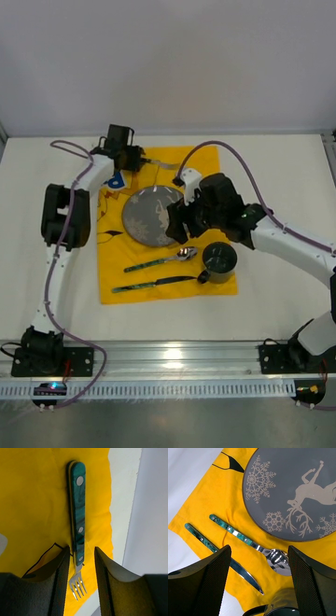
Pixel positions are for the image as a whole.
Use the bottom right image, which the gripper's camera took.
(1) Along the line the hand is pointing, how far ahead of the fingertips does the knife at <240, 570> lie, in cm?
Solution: 3.8
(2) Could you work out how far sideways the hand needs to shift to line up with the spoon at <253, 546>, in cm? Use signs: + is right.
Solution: -1.2
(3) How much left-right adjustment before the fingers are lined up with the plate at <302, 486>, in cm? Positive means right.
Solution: 8.1
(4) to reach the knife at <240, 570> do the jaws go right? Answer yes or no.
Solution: No.
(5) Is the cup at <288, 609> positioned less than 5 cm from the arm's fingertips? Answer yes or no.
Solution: No.
